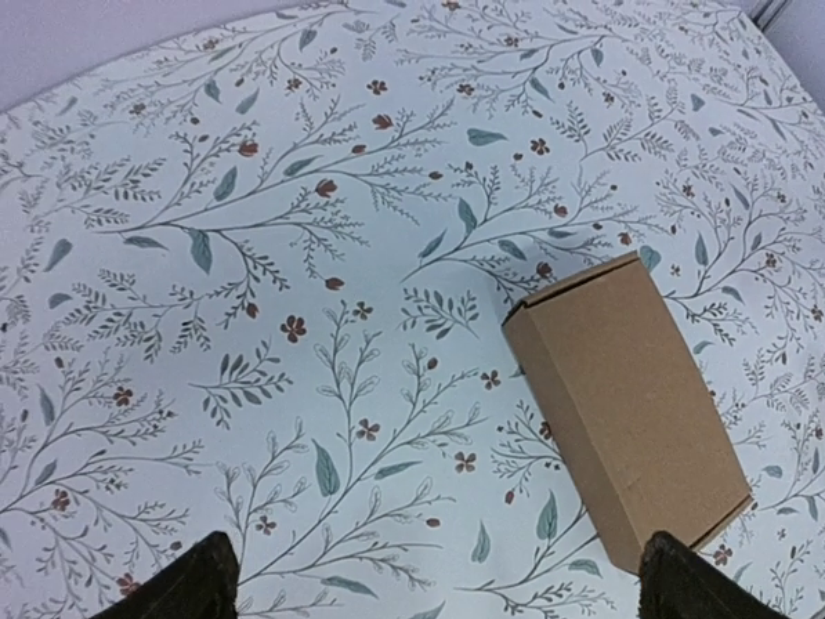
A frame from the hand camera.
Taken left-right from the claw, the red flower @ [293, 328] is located nine centimetres left.
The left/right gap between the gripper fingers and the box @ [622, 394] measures ten centimetres right.
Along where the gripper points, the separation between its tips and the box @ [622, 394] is fifteen centimetres.
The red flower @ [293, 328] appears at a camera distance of twenty-nine centimetres.
